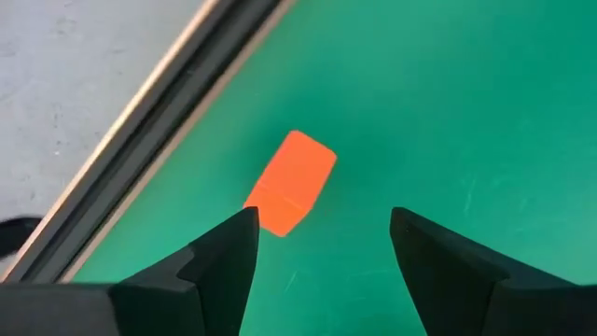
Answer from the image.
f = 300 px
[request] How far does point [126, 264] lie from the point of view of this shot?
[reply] Around 18.6 cm
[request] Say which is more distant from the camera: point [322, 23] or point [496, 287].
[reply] Point [322, 23]
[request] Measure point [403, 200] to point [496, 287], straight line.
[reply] Around 12.2 cm
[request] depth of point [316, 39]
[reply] Around 15.9 cm
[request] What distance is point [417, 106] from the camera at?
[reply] Around 16.5 cm
